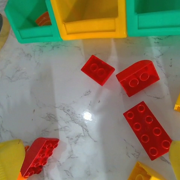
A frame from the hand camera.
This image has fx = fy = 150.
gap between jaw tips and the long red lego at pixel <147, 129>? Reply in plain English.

Around 10.1 cm, I'd say.

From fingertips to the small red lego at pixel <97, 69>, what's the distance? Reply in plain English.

Looks like 15.1 cm.

